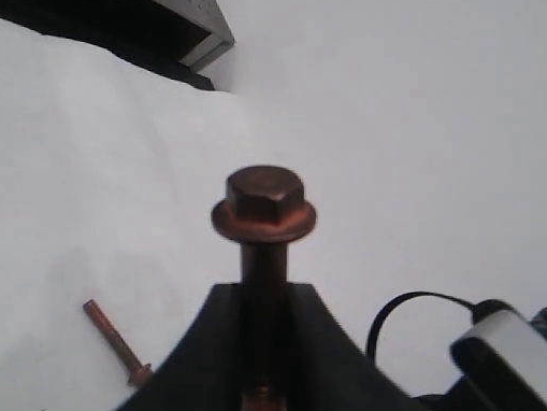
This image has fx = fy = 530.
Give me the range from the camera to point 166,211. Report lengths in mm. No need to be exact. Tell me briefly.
Looks like 535 mm.
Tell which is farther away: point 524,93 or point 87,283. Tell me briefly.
Point 524,93 is further away.
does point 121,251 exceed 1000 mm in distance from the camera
No
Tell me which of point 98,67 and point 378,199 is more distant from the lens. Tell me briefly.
My answer is point 378,199.
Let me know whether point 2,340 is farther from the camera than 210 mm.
Yes
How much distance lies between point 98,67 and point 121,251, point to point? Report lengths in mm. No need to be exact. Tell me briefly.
Straight line: 218 mm.
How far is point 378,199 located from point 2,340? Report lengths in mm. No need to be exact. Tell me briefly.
They're about 527 mm apart.
